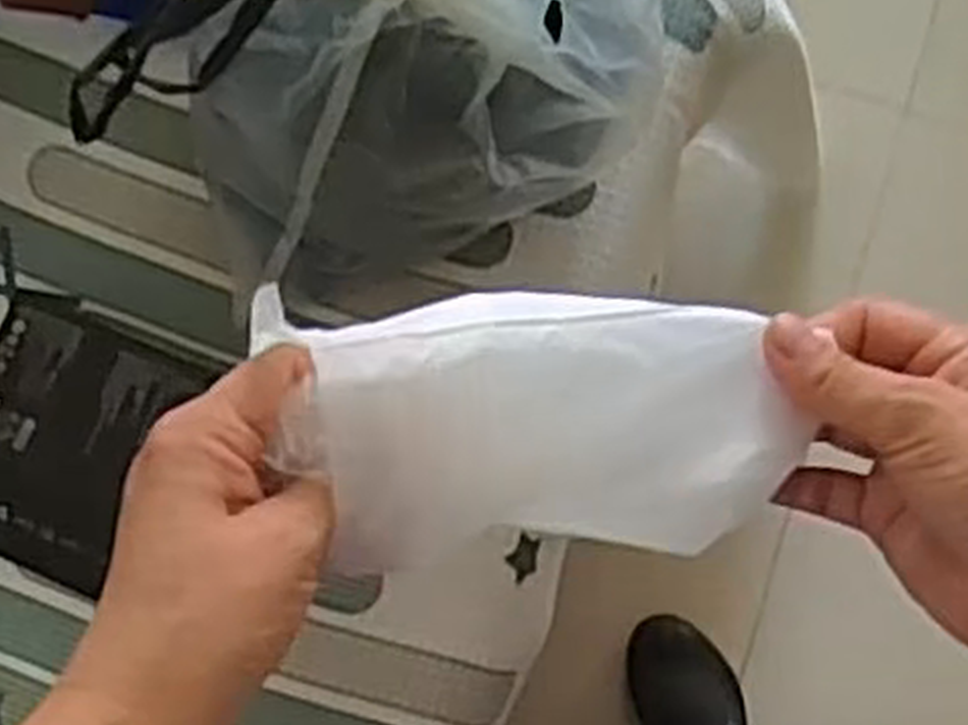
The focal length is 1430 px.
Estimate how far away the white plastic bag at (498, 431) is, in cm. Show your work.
Endpoints: (286, 431), (811, 441)
Real span ≈ 14.7 cm
Span in pixels = √((811 - 286)² + (441 - 431)²) = 525 px
Depth = focal length · real span / span in pixels = 1430 · 14.7 / 525 = 40.0 cm
